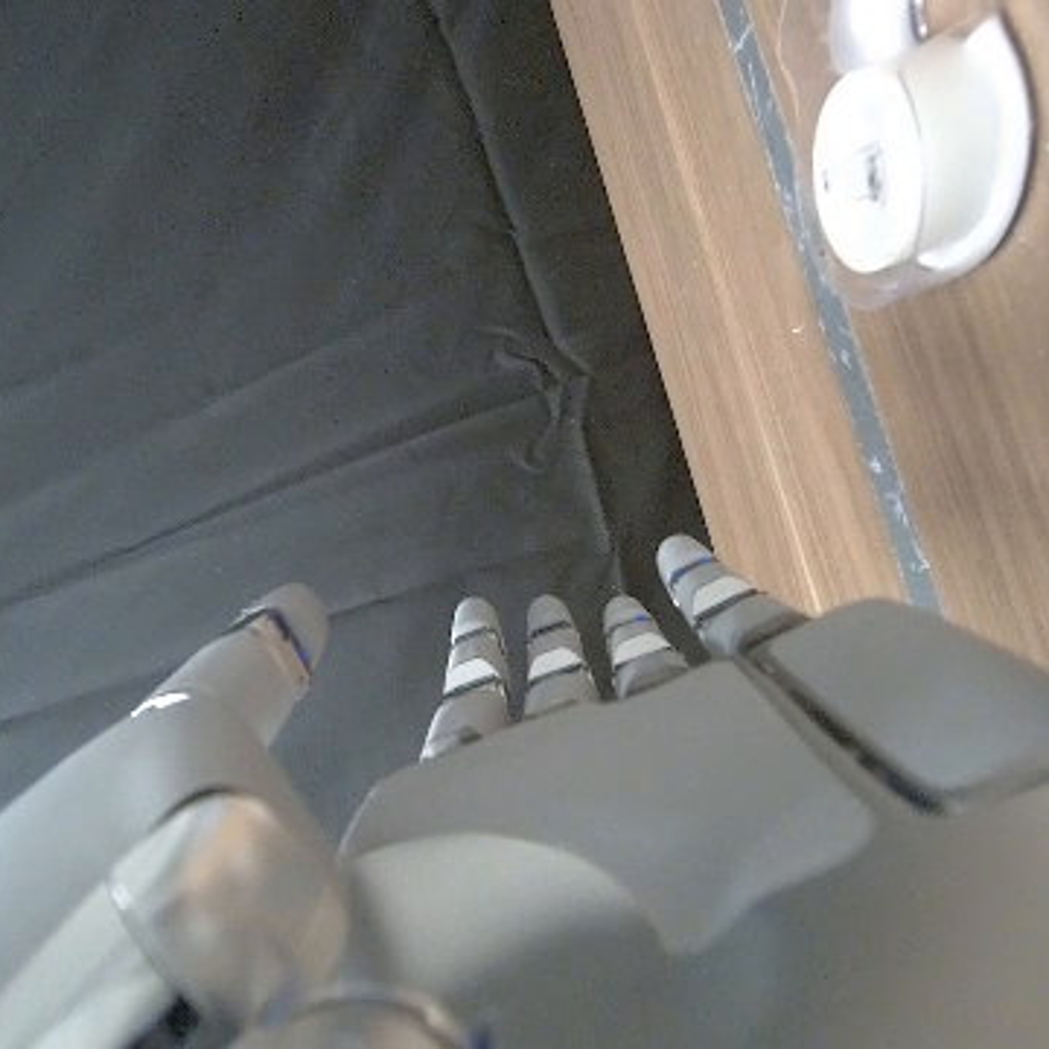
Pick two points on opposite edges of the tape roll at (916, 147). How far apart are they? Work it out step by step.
Real size ≈ 4.9 cm
Edges: (814, 145), (1027, 145)
Size in pixels = 1027 − 814 = 213 px
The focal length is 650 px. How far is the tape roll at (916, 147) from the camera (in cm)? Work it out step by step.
Depth = focal length × real size / size in pixels = 650 × 4.9 / 213 = 15.0 cm
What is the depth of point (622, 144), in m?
0.436
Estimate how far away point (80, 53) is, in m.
0.597
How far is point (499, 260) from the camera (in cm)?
51.4
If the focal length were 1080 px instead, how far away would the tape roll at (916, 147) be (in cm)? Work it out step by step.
Depth = focal length × real size / size in pixels = 1080 × 4.9 / 213 = 24.8 cm
